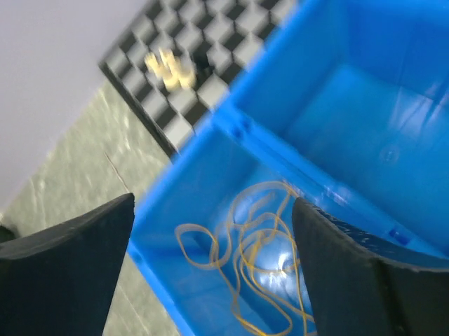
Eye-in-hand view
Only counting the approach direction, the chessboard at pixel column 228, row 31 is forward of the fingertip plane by thirty-one centimetres.
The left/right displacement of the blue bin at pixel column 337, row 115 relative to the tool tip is thirteen centimetres right.
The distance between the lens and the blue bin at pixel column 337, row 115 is thirty-one centimetres.
